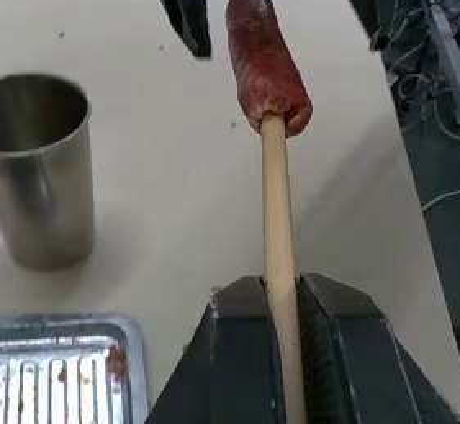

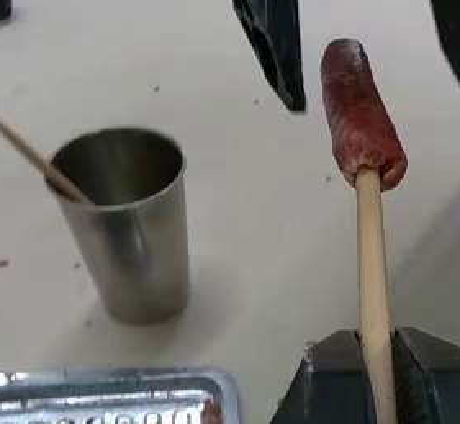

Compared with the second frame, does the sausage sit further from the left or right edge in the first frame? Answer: right
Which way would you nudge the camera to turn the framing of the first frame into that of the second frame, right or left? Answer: left
